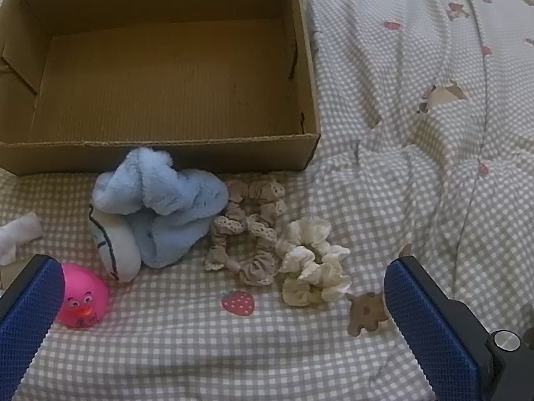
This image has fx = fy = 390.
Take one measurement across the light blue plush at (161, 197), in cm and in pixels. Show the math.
Real size: about 7.6 cm
Edges: (126, 157), (198, 239)
Apparent size = sqrt((198 - 126)^2 + (239 - 157)^2) = 109 px
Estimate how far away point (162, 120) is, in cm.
36.7
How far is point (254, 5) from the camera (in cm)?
38.3
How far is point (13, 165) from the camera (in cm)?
30.9
